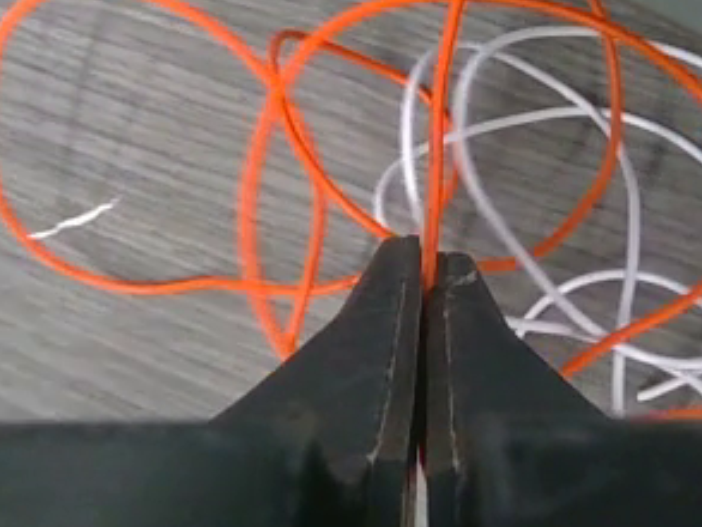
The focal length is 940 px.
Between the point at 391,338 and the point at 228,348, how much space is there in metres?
0.11

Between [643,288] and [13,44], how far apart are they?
148mm

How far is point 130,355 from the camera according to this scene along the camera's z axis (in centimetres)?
21.6

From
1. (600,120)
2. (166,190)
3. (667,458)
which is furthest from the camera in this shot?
(166,190)

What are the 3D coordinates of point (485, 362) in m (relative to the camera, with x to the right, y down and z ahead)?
(0.014, 0.010, 0.095)

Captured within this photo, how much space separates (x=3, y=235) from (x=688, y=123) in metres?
0.15

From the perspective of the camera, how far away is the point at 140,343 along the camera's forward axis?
215mm

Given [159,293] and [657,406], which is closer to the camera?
[657,406]

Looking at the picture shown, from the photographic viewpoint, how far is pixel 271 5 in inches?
7.72

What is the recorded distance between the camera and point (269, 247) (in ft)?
0.67

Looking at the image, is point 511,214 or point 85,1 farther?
point 85,1

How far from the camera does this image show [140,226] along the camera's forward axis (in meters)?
0.21

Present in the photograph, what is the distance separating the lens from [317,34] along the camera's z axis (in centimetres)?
19.4

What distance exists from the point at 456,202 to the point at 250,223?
0.147 ft

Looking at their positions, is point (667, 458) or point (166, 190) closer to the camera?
point (667, 458)

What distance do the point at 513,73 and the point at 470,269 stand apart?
69mm

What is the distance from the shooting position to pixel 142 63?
8.12 inches

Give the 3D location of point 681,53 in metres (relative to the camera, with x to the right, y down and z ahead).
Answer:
(0.064, -0.040, 0.172)

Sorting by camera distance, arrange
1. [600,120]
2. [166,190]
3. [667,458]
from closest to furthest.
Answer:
[667,458] < [600,120] < [166,190]

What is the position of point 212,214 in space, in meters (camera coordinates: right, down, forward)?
(-0.029, -0.011, 0.206)

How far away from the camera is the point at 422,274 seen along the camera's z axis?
5.03 inches

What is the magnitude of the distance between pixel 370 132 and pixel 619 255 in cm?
5.6

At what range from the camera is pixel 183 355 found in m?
0.21
